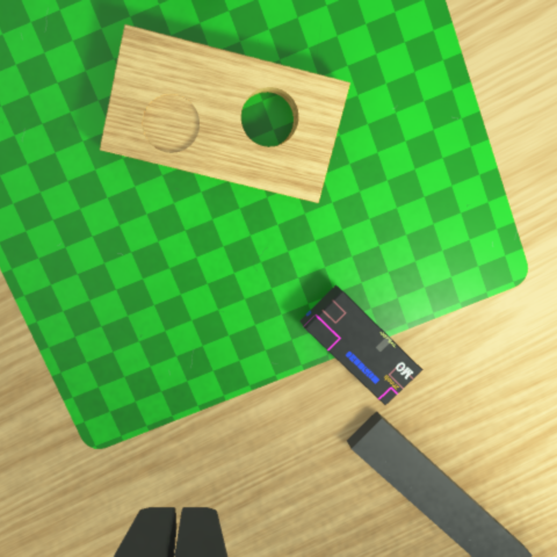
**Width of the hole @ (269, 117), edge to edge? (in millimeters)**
36 mm

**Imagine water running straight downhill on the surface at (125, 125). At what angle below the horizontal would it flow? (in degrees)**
0 degrees

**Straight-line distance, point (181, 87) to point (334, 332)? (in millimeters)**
183 mm

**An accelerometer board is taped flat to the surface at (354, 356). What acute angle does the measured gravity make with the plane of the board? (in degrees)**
90 degrees

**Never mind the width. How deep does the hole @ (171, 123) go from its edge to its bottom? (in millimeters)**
3 mm

